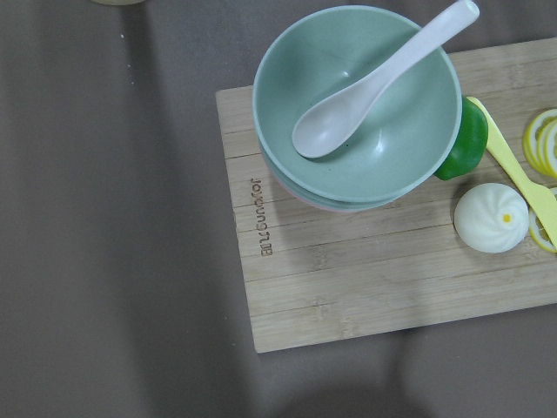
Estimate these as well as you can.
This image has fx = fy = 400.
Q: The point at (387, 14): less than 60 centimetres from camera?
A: yep
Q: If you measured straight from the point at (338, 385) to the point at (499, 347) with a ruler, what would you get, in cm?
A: 15 centimetres
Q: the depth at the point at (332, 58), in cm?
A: 31 centimetres
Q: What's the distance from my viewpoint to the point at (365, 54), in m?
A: 0.30 metres
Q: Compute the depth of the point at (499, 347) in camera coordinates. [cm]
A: 36 centimetres
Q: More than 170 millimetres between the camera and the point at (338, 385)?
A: yep
